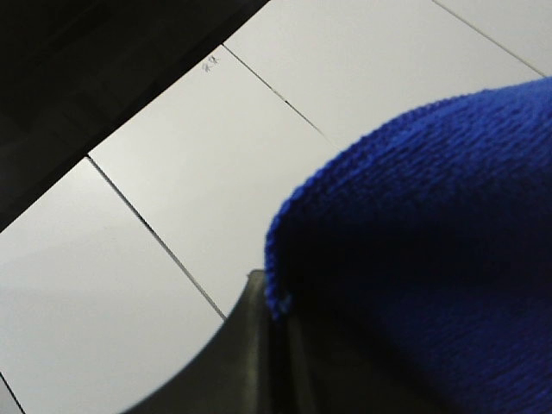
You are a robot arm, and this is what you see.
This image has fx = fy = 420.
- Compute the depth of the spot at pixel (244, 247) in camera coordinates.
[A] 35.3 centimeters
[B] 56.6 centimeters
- [B]
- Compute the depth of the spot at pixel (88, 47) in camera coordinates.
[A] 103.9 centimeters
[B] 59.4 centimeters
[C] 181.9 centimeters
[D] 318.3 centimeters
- [C]
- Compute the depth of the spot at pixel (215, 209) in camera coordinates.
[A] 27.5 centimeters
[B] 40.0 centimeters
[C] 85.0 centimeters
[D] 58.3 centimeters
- [D]
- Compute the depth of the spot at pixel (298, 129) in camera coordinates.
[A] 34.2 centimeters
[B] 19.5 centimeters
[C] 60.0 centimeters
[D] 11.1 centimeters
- [C]
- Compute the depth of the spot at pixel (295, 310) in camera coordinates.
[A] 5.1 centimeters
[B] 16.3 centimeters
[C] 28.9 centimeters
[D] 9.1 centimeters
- [D]
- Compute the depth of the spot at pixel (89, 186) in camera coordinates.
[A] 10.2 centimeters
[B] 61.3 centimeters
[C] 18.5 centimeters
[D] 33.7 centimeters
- [B]
